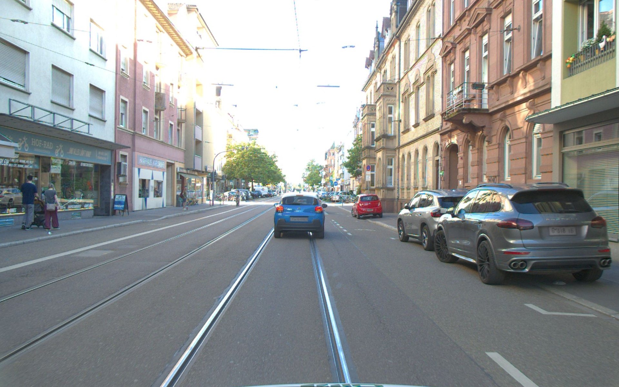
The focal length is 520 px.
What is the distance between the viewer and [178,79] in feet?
148

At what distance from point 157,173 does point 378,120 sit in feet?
57.2

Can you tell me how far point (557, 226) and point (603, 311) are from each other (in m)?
1.56

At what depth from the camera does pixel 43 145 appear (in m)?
21.7

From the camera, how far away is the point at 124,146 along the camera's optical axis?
3211cm

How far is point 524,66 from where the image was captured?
16.3 meters

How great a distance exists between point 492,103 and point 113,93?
68.8 ft

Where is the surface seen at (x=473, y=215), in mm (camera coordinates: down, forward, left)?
(457, 10088, -3073)

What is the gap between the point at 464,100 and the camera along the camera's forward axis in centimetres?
1926

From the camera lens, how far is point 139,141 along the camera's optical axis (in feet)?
114

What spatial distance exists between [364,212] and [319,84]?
34.2ft

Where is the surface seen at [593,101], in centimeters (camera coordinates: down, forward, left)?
(-180, 1109, -594)

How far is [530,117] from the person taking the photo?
45.3 ft

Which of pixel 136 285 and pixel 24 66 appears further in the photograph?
pixel 24 66

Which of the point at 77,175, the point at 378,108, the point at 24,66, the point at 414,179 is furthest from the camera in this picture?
the point at 378,108

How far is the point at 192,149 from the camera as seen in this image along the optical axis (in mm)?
48380

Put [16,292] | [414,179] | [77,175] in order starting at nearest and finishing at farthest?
[16,292] < [77,175] < [414,179]

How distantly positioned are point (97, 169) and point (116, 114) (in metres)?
3.28

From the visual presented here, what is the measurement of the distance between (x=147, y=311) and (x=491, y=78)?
16.6 meters

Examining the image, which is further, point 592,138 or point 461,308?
point 592,138

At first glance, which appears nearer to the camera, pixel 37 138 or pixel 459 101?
pixel 37 138

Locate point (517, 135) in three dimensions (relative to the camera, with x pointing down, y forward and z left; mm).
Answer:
(-1731, 17210, -6726)

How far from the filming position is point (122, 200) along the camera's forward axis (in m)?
30.0
